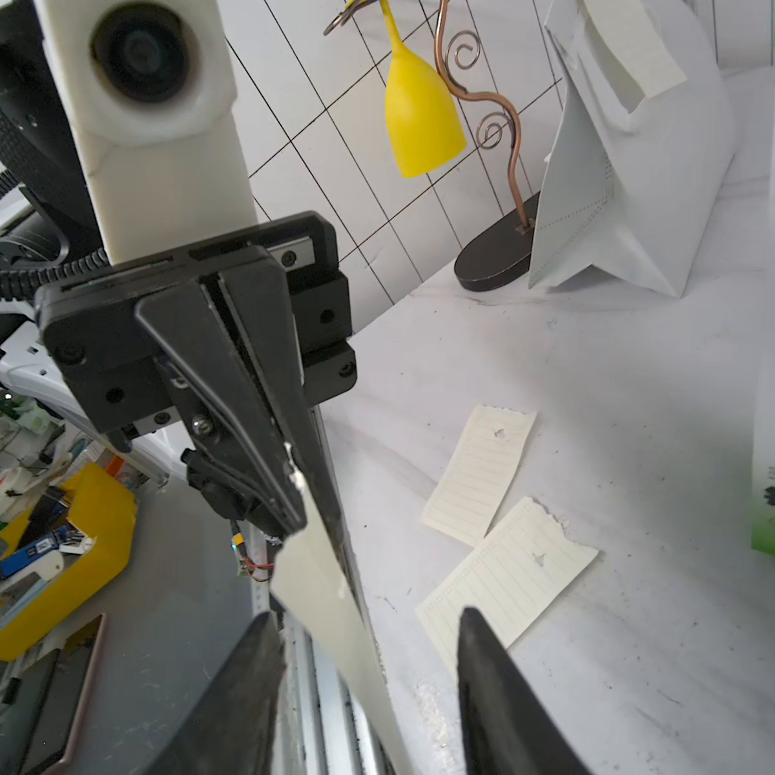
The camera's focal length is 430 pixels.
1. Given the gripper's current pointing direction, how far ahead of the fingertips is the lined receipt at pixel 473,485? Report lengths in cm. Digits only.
25.6
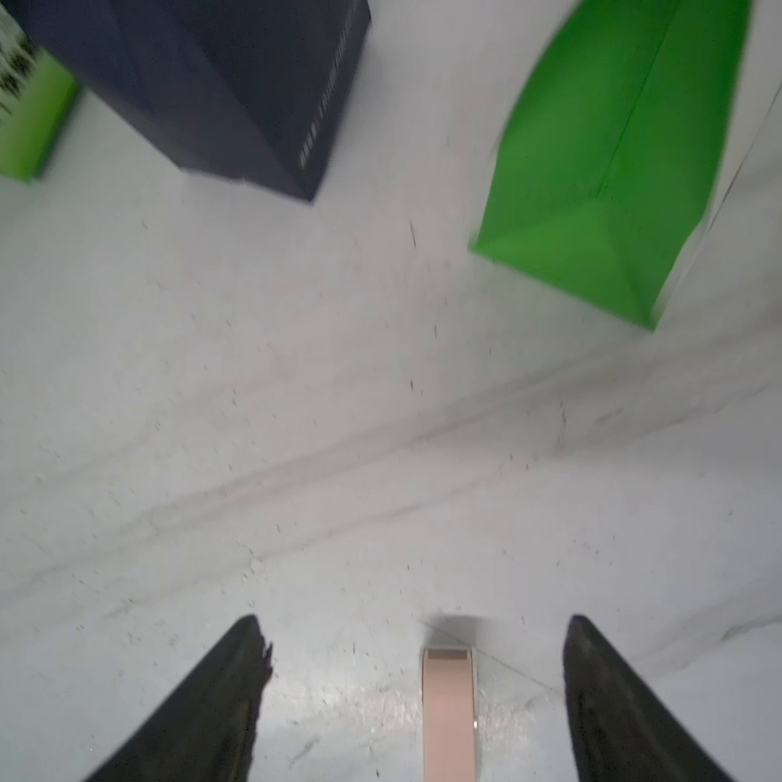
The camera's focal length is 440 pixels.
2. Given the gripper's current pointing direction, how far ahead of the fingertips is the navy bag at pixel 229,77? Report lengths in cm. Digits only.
15.9
